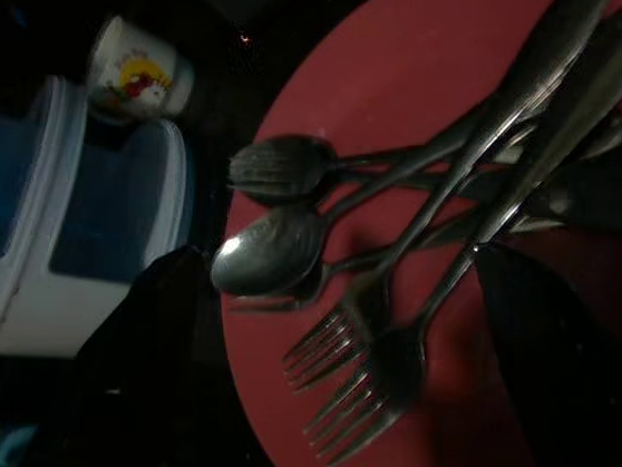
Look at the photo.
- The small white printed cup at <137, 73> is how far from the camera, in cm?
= 41
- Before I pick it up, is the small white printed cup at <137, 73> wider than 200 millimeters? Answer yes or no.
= no
